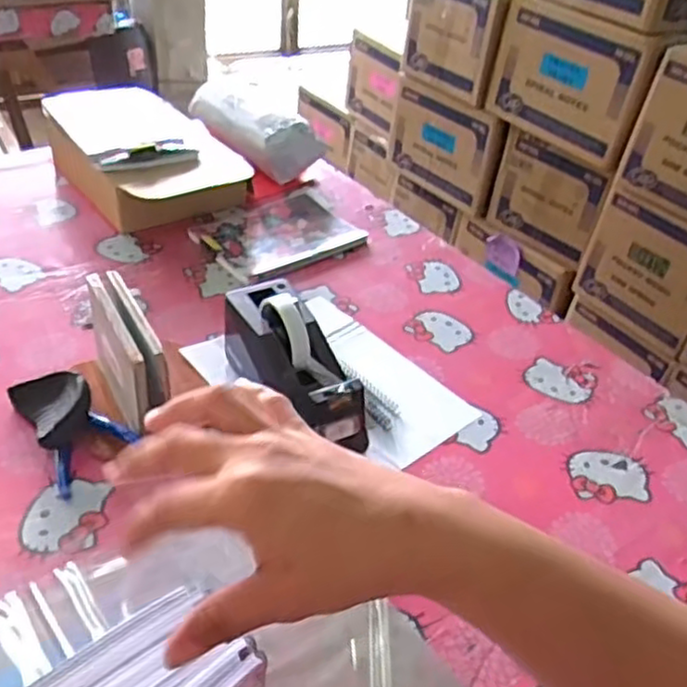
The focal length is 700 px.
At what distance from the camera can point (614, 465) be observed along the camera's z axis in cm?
73.8

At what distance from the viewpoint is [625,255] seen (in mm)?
1606

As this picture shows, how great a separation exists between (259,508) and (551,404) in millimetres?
603

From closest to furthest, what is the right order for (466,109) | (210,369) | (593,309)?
1. (210,369)
2. (593,309)
3. (466,109)

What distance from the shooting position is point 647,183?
4.970 ft

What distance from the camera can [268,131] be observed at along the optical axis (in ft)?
3.71

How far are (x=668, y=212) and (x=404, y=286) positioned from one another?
2.714ft

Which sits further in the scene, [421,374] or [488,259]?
[488,259]

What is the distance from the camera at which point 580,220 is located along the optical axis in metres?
1.79

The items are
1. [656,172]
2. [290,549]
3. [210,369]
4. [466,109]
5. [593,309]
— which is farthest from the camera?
[466,109]

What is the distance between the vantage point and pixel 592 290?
5.647 ft

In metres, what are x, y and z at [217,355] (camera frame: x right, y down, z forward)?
(-0.145, 0.014, 0.808)

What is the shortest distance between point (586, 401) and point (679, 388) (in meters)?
0.92

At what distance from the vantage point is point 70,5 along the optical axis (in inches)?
73.38

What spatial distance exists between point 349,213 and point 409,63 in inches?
43.45

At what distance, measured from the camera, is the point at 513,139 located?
6.071ft

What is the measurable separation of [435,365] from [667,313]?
0.96 metres

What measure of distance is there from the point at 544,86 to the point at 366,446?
52.05 inches

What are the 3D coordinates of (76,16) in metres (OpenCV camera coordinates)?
(-0.716, -0.877, 1.882)

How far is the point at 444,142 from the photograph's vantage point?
2042 millimetres

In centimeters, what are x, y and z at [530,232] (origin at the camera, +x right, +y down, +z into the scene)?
(50.6, -30.0, 190.6)

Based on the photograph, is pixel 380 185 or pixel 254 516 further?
pixel 380 185

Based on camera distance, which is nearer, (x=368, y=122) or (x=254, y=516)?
(x=254, y=516)
